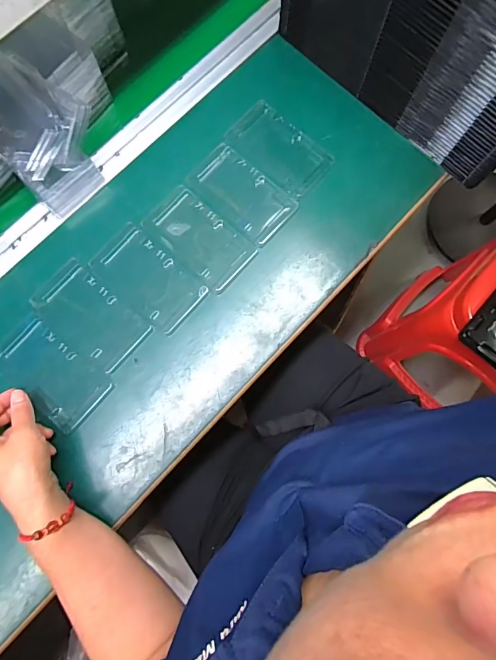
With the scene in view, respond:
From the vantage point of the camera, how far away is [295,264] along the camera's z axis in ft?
1.60

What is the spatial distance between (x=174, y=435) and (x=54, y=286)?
0.22 metres

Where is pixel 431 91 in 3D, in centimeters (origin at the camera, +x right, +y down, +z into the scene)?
(20.4, -26.5, 45.1)

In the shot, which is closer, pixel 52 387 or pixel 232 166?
pixel 52 387

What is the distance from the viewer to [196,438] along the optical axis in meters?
0.45

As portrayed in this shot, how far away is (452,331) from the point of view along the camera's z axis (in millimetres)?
787

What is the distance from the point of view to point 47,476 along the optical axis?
1.272ft

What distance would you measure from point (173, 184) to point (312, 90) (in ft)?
0.71

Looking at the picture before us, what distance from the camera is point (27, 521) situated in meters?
0.36

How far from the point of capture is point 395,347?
3.427ft

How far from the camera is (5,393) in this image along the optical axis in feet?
1.41

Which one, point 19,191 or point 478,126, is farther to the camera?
point 19,191

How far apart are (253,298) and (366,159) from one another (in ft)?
0.75

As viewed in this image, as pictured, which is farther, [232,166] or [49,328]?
[232,166]

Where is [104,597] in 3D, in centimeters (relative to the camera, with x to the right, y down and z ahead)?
(-13.5, 25.3, 38.3)

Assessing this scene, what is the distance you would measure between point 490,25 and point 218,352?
402 millimetres

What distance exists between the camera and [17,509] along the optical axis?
36.4cm

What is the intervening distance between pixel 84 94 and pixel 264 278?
31.4 cm

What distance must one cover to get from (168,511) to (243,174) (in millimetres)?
482

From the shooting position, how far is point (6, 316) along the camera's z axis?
0.48 metres

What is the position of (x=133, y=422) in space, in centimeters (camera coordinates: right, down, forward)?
(-12.7, 10.2, 44.8)
